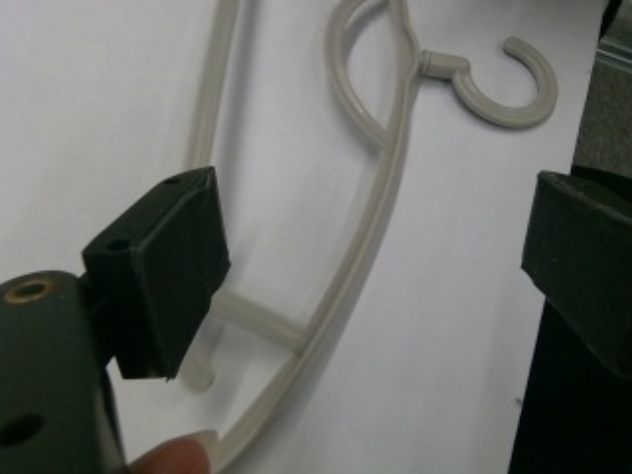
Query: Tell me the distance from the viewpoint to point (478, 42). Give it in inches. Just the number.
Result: 9.9
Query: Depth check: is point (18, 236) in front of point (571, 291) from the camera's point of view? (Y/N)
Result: N.
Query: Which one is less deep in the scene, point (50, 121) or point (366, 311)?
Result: point (366, 311)
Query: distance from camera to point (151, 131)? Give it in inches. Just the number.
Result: 8.8
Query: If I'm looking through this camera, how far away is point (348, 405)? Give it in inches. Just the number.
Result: 7.0
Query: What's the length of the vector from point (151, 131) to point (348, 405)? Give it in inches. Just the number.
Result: 6.5
